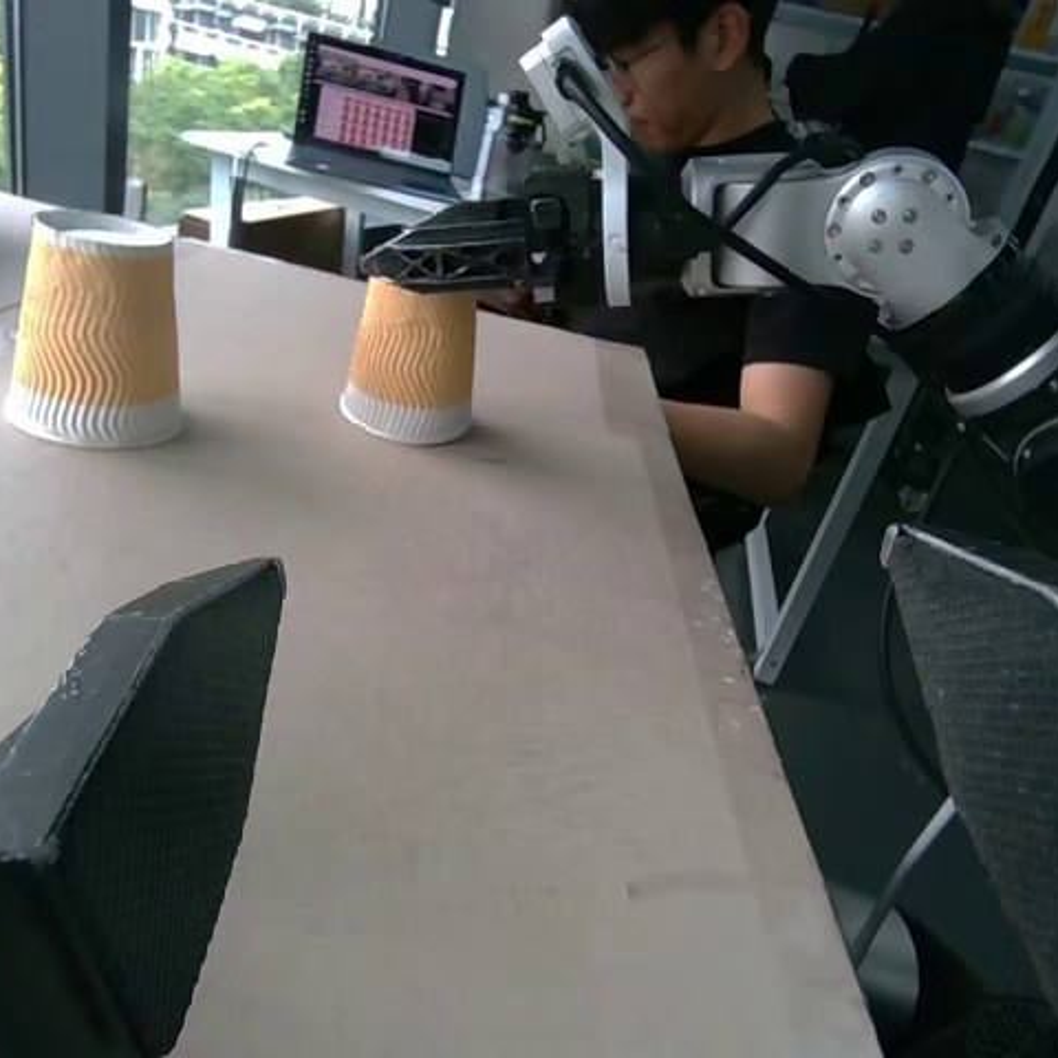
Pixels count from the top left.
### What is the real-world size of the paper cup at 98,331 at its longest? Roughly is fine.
Around 10 centimetres

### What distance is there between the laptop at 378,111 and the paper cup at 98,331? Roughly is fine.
Around 131 centimetres

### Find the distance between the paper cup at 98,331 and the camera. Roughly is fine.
Around 35 centimetres

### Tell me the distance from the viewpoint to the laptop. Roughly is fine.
Around 149 centimetres

